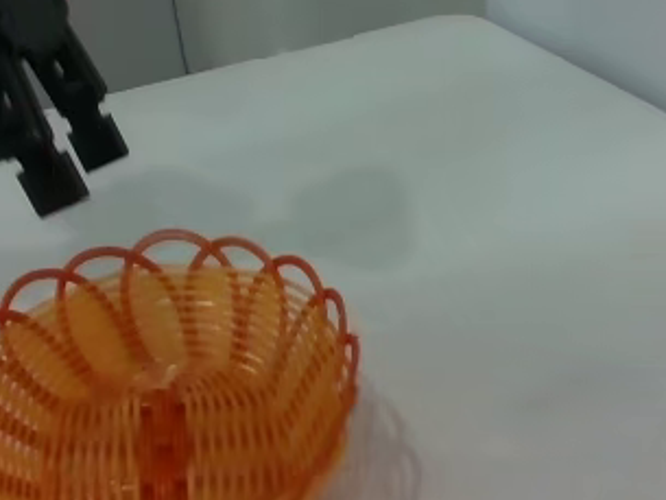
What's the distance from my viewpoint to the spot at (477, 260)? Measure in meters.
Approximately 0.59 m.
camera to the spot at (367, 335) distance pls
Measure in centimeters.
Approximately 55 cm.
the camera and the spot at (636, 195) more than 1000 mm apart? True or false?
False.
